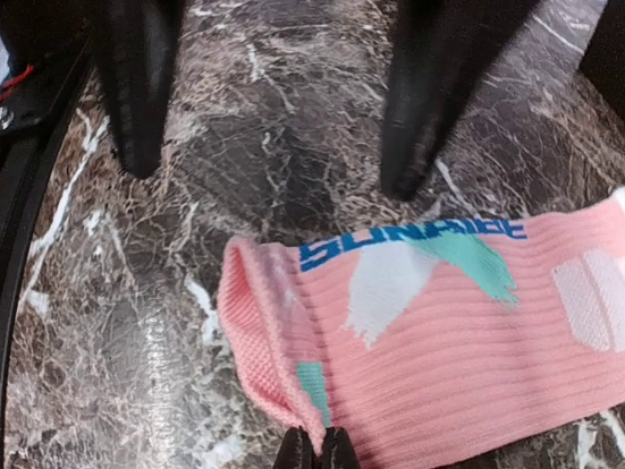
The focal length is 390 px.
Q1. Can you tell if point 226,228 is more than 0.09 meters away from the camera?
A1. Yep

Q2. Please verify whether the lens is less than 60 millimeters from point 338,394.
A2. Nope

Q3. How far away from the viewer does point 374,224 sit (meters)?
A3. 0.149 meters

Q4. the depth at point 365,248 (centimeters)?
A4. 12.9 centimeters

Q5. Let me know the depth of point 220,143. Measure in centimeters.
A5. 17.4 centimeters

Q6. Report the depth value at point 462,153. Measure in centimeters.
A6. 17.4 centimeters

